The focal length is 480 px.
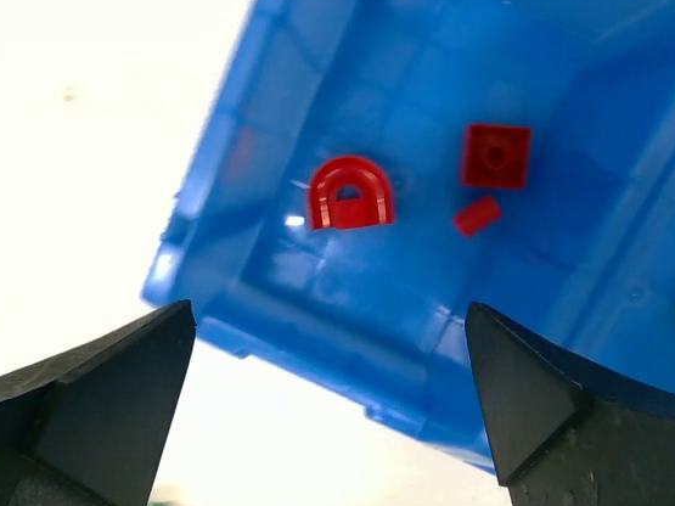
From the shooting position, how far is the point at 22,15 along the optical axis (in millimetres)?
279

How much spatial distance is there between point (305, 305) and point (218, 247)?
0.09 meters

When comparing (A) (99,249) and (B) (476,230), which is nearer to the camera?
(B) (476,230)

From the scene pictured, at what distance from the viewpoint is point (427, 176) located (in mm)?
271

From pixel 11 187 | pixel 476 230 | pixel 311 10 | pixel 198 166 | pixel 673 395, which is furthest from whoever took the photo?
pixel 11 187

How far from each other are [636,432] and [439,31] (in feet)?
0.80

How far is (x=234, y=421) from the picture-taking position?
31.3cm

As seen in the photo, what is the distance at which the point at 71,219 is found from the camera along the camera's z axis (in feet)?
0.98

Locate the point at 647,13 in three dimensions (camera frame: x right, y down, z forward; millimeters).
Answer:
(128, -99, 192)

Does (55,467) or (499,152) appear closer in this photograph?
(55,467)

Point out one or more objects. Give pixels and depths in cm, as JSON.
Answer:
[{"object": "square brick", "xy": [494, 157], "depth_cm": 25.4}, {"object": "bright blue rectangular plastic bin", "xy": [301, 293], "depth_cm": 29.0}, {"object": "arch-shaped brick", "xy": [350, 194], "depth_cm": 26.7}]

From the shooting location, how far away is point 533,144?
0.26m

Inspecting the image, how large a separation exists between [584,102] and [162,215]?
24.2 centimetres

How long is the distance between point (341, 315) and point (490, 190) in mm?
114

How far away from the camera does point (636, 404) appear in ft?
0.23

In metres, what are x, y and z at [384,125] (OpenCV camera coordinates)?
(0.027, -0.071, 0.268)

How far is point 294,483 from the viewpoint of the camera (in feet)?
1.04

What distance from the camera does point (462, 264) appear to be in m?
0.28
